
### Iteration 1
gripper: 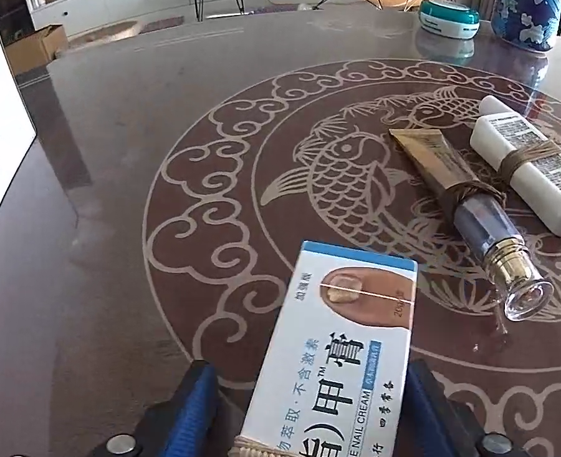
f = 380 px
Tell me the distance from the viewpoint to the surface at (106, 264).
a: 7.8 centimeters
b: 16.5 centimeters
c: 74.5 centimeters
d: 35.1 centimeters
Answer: b
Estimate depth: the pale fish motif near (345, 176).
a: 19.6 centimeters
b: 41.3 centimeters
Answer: a
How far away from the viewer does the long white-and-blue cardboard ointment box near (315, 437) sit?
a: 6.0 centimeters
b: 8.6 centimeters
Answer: b

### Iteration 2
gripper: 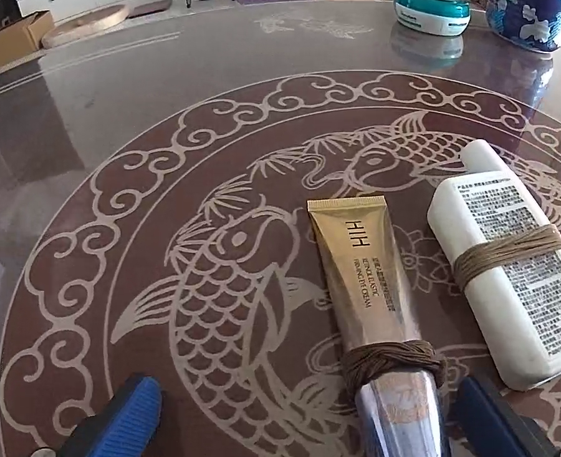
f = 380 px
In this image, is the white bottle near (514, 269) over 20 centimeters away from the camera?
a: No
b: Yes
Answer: a
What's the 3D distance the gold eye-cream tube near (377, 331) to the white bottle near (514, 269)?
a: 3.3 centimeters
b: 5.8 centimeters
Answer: b
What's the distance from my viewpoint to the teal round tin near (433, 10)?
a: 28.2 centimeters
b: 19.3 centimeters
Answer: a
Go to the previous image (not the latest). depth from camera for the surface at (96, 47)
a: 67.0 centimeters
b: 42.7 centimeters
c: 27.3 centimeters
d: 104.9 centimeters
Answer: b

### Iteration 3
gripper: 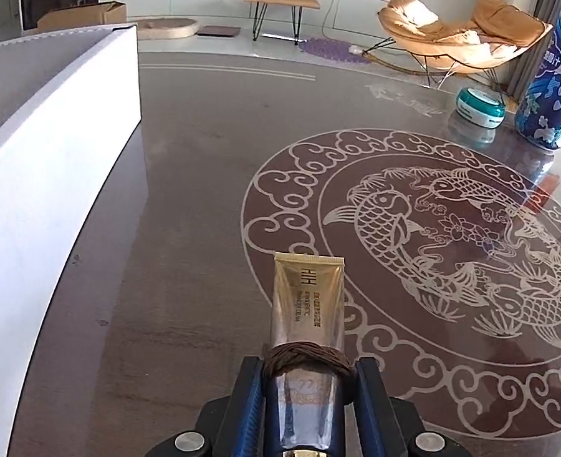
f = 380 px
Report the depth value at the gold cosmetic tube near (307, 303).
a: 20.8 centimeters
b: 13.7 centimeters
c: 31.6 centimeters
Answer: b
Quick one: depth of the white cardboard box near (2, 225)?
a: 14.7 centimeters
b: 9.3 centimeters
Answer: a
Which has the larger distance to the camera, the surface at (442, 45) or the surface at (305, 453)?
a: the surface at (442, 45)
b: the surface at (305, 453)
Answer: a
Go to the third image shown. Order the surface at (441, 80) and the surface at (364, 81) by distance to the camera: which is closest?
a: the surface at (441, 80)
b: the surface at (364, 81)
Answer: b
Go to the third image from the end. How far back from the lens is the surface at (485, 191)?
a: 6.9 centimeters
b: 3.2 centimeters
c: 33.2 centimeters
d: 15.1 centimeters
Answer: d
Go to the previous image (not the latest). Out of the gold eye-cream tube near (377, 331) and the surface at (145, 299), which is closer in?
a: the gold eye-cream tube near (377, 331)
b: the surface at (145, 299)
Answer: a
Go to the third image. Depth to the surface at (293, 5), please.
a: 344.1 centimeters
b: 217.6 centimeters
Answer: b
